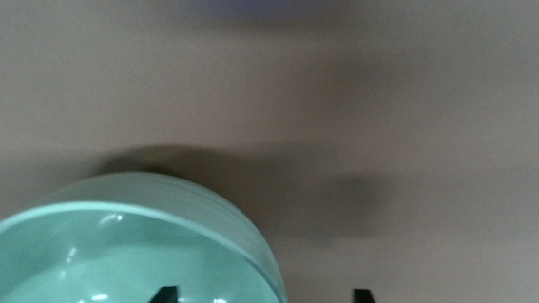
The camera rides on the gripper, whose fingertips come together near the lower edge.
Input: distance from fingertips to the bowl @ x=77, y=262? [centimetres] Round it. Reply in plain English.
Output: 10 cm.
